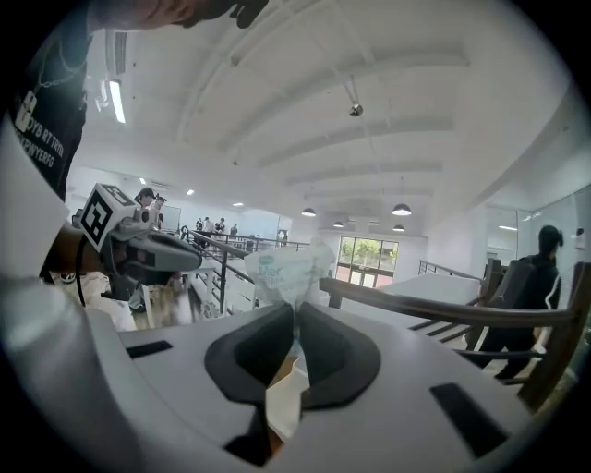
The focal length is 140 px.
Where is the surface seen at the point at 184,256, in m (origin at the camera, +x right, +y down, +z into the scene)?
(-0.160, 0.032, 0.165)

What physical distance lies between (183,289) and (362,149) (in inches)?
213.44

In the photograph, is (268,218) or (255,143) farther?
(268,218)

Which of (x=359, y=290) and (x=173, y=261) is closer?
(x=173, y=261)

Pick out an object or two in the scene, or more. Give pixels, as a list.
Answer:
- crumpled packet (286, 272)

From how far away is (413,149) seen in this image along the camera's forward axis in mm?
2625

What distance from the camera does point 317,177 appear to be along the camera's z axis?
518.1 centimetres

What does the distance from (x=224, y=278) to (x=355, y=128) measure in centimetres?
400.8

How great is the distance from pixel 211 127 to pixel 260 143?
151.3 centimetres

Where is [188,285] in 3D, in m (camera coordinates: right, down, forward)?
(-2.061, 0.972, 2.180)

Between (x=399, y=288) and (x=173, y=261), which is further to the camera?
(x=399, y=288)

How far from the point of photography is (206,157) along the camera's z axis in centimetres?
410.4

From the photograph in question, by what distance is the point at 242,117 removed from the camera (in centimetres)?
262.7

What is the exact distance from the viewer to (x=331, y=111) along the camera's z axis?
7.644 ft

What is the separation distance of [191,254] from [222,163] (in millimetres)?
5857

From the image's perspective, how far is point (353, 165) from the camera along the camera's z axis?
424.5 cm

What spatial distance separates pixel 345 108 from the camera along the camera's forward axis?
2.17m

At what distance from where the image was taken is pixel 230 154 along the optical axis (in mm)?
4181
